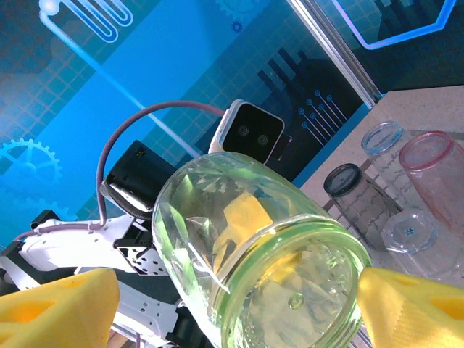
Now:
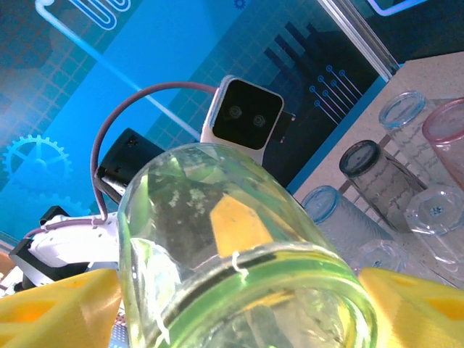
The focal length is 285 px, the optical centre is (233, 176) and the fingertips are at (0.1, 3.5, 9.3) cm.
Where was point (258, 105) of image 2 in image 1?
[263, 126]
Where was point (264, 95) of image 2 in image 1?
[269, 118]
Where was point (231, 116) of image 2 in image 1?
[239, 134]
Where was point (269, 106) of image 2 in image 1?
[272, 128]
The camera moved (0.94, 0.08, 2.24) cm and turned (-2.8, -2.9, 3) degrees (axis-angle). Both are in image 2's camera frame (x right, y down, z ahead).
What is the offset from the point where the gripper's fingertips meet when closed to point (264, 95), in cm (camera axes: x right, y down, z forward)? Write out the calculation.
Same point in image 1: (269, 118)
Lens distortion: too large to triangulate
Estimated depth ≈ 19.3 cm
Right of the camera ≈ 2.2 cm
Down from the camera ≈ -5.6 cm
From the fingertips = (right, down, depth) - fingertips = (2.2, -5.6, 19.3) - (0.1, 3.5, 9.3) = (2.1, -9.1, 10.0) cm
If I closed now, would that point be between the fingertips? no
